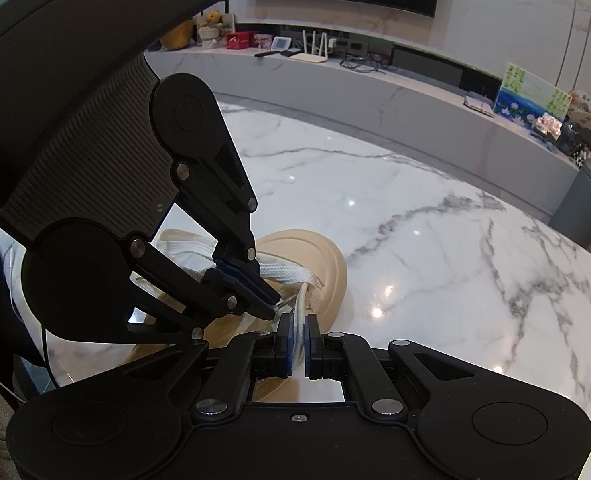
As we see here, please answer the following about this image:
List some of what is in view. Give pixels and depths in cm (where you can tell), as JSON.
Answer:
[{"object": "worktop", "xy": [443, 260], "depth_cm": 33.5}, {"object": "shoe", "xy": [303, 256], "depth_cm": 24.7}, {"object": "bin", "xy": [587, 207]}, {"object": "lace", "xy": [301, 312]}, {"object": "long shelf", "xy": [383, 95], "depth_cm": 135.5}]

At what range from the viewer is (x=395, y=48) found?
4.634 ft

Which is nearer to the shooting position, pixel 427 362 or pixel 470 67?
pixel 427 362

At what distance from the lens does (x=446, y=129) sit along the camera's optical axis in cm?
126.6

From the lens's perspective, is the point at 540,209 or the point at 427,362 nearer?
the point at 427,362

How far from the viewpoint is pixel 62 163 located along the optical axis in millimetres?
77

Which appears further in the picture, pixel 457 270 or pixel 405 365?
pixel 457 270

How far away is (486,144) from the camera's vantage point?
3.867 feet

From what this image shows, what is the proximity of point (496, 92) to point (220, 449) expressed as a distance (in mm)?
1815

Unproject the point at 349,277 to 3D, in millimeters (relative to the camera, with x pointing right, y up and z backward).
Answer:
(56, -39, -312)

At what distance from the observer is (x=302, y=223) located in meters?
0.36

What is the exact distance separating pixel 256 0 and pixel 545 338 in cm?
229.0

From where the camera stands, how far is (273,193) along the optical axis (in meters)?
0.41

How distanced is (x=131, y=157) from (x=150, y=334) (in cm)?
7.1

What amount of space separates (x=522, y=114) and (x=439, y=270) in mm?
1435

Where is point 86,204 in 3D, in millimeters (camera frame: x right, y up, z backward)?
(-73, 13, -87)

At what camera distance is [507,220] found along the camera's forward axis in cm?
40.3

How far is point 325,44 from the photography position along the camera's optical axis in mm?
1513
